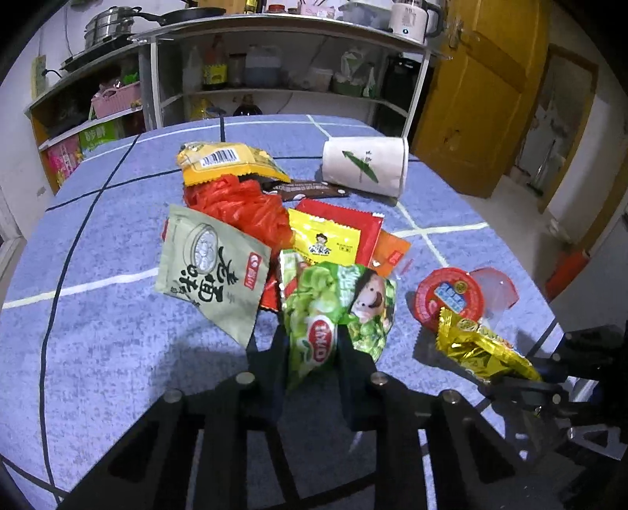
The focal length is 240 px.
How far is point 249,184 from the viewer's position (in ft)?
0.48

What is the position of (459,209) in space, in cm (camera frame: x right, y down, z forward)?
(19.1, -7.7, 26.2)

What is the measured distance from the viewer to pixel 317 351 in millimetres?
98

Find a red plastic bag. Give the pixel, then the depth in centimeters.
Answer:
(243, 208), 12.9 centimeters

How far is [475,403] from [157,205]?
11.94 inches

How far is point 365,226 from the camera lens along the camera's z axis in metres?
0.19

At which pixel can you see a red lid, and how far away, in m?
(451, 298), 0.124 m

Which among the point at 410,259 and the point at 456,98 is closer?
the point at 410,259

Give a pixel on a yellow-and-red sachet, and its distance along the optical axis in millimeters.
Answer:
(330, 235), 167 millimeters

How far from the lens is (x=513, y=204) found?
1.43 m

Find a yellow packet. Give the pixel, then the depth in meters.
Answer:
(224, 161), 0.157 meters

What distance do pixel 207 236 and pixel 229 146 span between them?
0.315 ft

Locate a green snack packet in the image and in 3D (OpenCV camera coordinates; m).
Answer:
[334, 310], at (0.010, 0.018, 0.104)

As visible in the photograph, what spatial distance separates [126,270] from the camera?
140 mm

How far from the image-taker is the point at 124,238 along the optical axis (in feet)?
0.52

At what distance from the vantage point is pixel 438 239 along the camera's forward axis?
212 mm

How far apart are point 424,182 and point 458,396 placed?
30.1 cm

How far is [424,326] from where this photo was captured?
0.476 feet

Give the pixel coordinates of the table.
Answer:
[98,353]

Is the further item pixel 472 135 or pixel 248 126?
pixel 472 135

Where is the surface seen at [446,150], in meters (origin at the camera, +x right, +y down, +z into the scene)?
(0.712, -0.622, 1.011)

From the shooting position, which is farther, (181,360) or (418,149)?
(418,149)

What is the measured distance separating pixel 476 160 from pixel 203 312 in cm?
155.0
